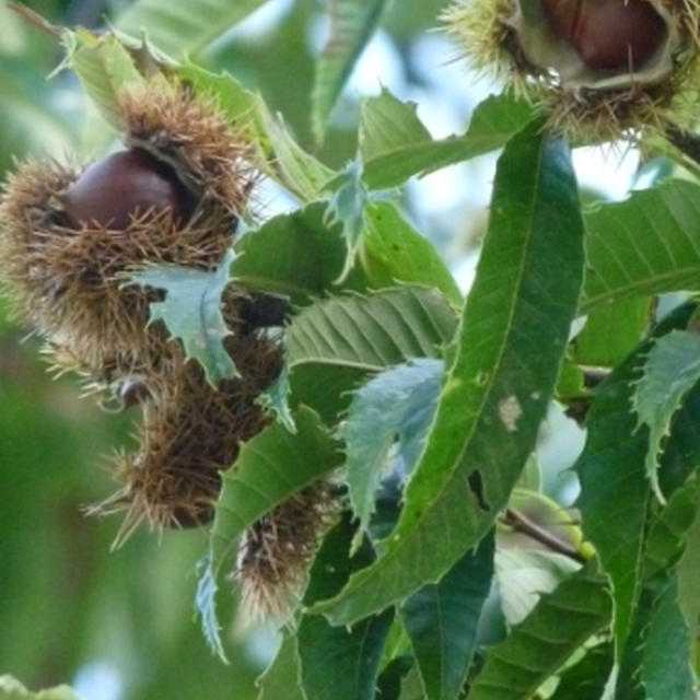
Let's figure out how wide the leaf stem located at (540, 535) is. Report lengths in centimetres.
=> 0.3 cm.
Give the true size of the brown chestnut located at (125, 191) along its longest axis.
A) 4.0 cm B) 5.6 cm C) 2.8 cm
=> C)
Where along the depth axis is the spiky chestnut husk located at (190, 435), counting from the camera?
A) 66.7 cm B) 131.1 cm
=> A)
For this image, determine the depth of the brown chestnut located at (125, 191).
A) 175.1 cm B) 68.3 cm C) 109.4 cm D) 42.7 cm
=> B)
